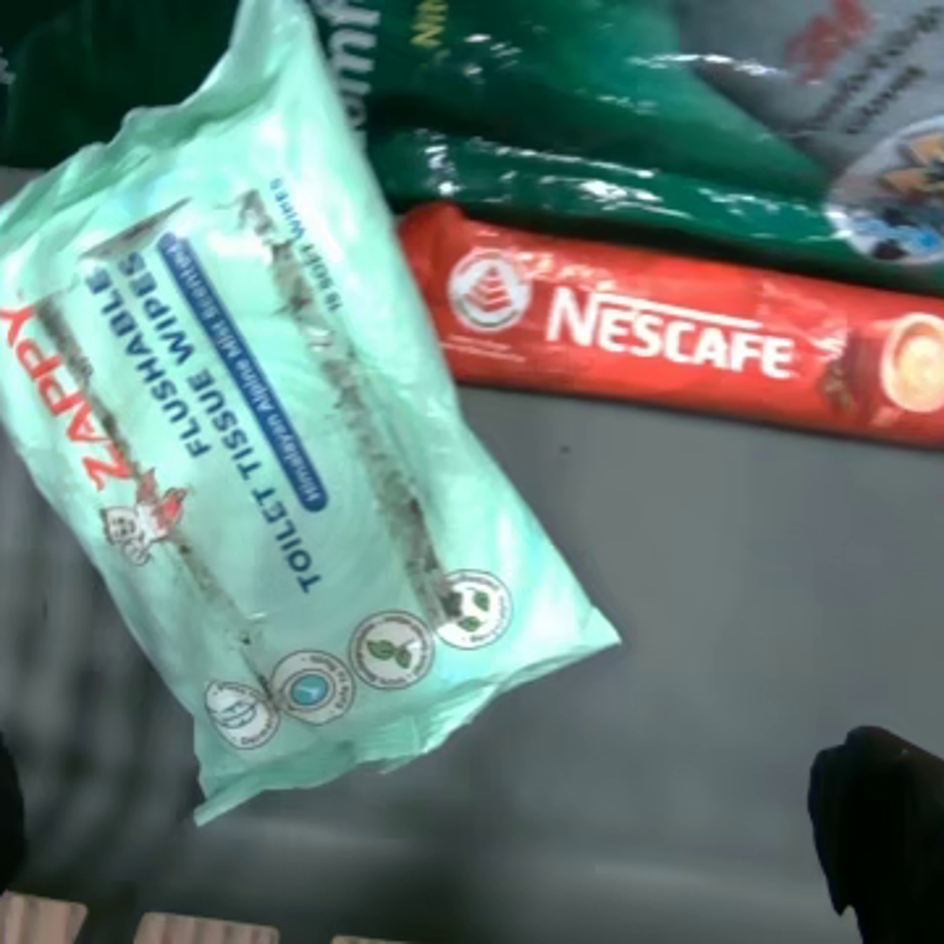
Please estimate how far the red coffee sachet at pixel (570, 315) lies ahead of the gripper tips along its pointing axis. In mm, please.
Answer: 83 mm.
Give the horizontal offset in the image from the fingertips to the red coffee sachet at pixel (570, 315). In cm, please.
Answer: Right: 2.6 cm.
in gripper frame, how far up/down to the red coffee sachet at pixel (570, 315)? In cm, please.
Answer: Up: 2.9 cm.
